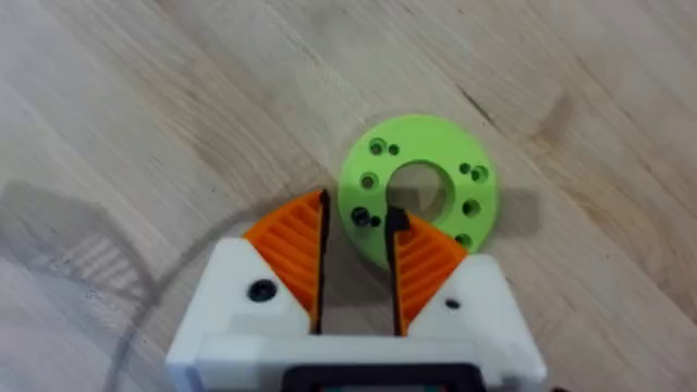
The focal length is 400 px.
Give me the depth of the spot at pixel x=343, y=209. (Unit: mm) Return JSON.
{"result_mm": 207}
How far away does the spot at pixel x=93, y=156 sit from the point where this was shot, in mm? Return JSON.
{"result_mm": 223}
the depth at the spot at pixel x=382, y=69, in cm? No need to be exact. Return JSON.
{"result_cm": 23}
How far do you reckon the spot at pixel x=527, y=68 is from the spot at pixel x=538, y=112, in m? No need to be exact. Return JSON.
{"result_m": 0.03}
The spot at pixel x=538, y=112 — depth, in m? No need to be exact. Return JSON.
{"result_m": 0.24}
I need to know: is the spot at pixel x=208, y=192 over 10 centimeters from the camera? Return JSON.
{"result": true}
